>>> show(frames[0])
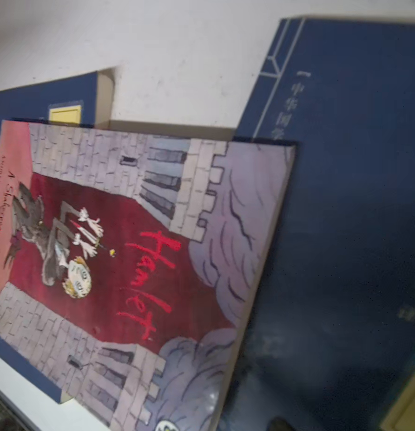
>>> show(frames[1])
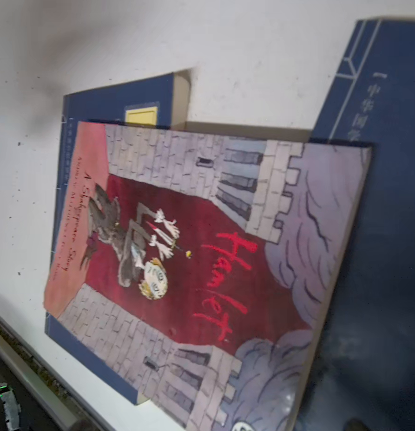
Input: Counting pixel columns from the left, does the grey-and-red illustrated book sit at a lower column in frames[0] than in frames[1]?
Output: Yes
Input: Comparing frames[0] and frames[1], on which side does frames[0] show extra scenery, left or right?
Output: Right
